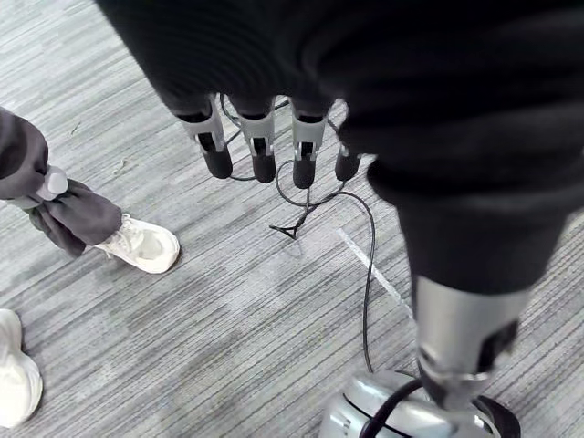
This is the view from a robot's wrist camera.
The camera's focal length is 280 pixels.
Q1. Depth comparison between pixel (286, 201) and pixel (335, 382): which is farther?
A1. pixel (286, 201)

Q2. Depth comparison between pixel (138, 183) and pixel (285, 257): which is farther?
A2. pixel (138, 183)

Q3. Depth comparison between pixel (537, 382) and pixel (357, 67): which is farther?
A3. pixel (537, 382)

Q4. Can you tell how far pixel (11, 356) is from the camera?
A4. approximately 21.7 inches

Q5. Find the real distance, not the image one, between pixel (537, 382) and pixel (11, 356).
A5. approximately 37.9 inches

